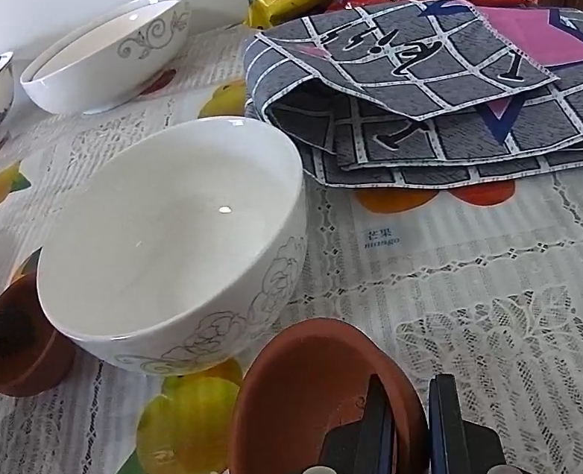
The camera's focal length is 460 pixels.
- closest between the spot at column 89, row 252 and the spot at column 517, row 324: the spot at column 517, row 324
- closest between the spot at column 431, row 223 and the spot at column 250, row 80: the spot at column 431, row 223
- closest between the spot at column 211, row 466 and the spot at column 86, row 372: the spot at column 211, row 466
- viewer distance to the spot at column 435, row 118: 0.239 meters
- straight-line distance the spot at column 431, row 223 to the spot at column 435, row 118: 0.064 meters
